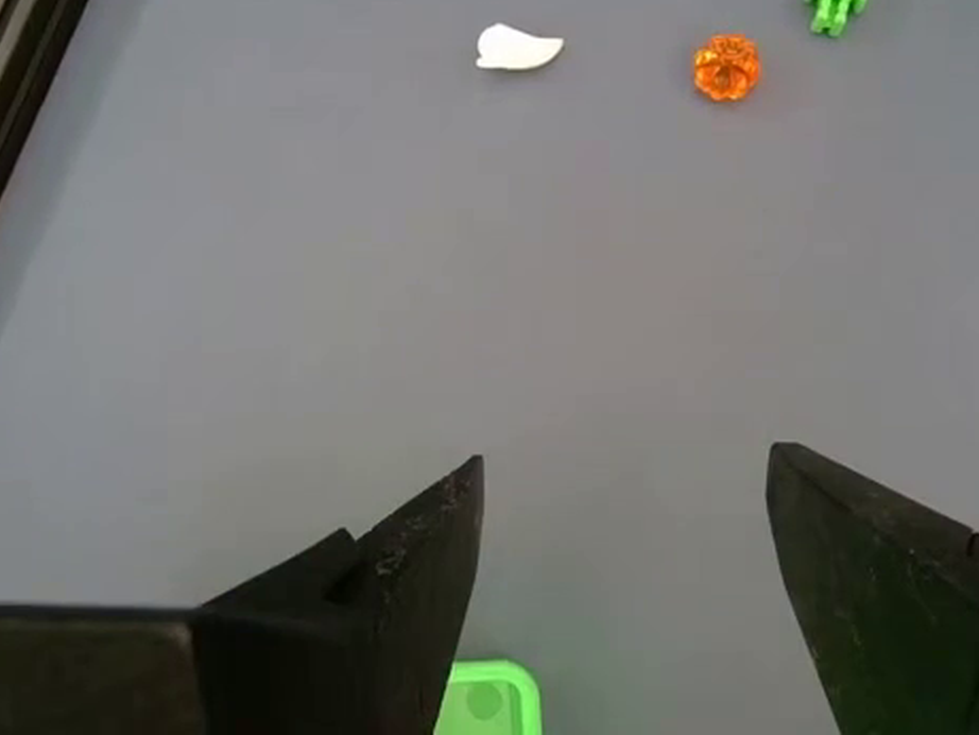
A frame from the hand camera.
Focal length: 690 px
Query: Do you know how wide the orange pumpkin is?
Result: 2.3 centimeters
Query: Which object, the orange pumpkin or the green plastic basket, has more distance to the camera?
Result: The orange pumpkin
